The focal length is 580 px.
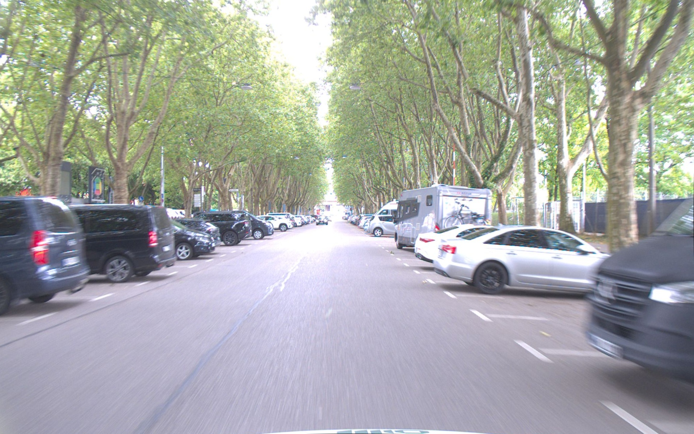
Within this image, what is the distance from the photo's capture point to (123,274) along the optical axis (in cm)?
1455

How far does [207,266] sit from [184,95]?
83.0ft

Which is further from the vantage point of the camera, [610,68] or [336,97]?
[336,97]

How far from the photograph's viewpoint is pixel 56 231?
10.1 m

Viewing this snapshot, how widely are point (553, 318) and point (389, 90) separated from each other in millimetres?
34769

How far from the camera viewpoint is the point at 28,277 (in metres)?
9.50

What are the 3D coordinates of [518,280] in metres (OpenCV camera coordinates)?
(3.50, 1.36, 12.36)

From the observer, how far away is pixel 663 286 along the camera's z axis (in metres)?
4.93

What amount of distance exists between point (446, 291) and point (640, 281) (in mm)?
7206

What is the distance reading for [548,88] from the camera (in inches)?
1606

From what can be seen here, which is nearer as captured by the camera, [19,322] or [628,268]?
[628,268]

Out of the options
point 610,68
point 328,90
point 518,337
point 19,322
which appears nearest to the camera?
point 518,337

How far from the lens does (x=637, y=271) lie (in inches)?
203

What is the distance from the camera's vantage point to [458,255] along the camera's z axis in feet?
40.7

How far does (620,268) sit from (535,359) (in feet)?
4.94

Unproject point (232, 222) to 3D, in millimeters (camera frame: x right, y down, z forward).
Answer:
(-6616, 477, 32155)

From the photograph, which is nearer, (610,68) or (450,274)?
(450,274)

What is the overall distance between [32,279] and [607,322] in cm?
858

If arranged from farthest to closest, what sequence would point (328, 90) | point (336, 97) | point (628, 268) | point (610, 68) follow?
point (328, 90) → point (336, 97) → point (610, 68) → point (628, 268)

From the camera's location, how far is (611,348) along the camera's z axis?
538cm

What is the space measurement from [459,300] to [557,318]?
1.99m

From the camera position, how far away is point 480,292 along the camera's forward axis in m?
12.4

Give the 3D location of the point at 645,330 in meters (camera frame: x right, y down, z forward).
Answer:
(2.50, 0.95, 4.99)
